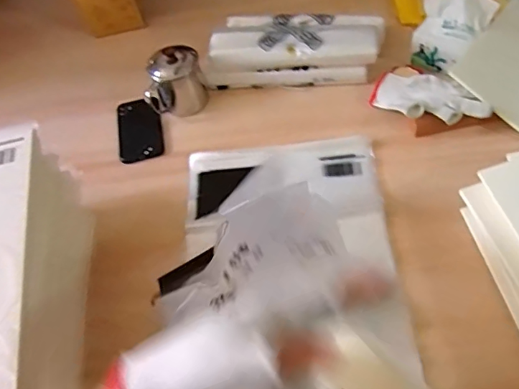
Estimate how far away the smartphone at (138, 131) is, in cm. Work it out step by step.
Edge pixels: (140, 99), (140, 161)
Physical size across the view: about 11.1 cm
Apparent size = 161 - 99 = 62 px
Focal length: about 480 px
Depth = focal length * physical size / apparent size = 480 * 11.1 / 62 = 85.9 cm
